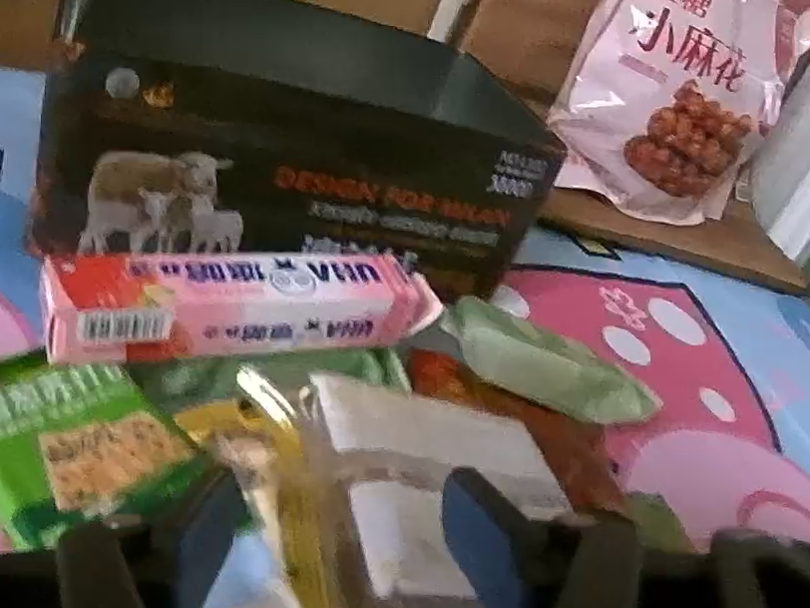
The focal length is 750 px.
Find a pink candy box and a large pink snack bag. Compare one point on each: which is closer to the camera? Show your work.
Pink candy box: at (112, 304), depth ≈ 19.4 cm
Large pink snack bag: at (699, 29), depth ≈ 41.8 cm
Compare the depths: 19.4 < 41.8
Closer to the camera: pink candy box
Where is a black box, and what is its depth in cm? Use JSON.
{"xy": [306, 129], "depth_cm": 25.0}
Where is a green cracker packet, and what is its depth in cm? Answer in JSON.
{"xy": [62, 448], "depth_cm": 17.7}
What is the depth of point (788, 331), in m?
0.468
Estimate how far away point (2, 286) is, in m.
0.236
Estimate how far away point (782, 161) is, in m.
0.641
